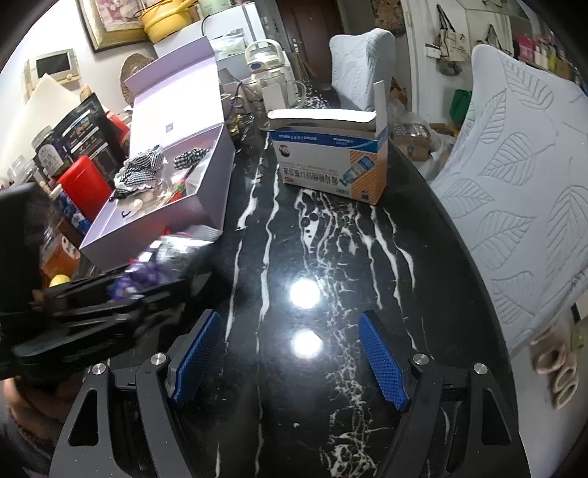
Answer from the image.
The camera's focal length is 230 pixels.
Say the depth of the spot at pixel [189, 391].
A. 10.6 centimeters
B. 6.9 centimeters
B.
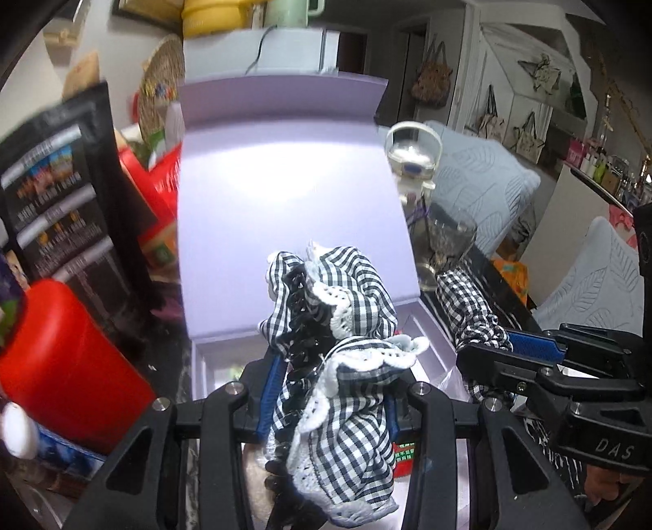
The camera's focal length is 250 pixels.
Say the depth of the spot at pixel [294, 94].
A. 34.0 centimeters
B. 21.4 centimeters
B.
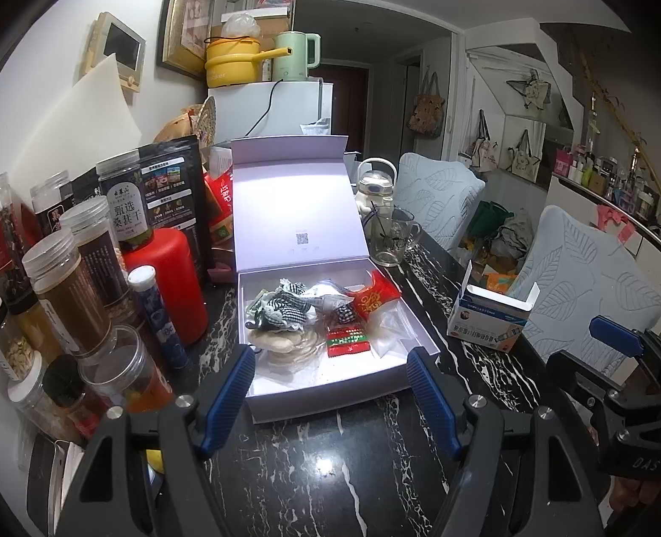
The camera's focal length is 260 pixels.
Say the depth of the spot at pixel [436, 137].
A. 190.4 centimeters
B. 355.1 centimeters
A.
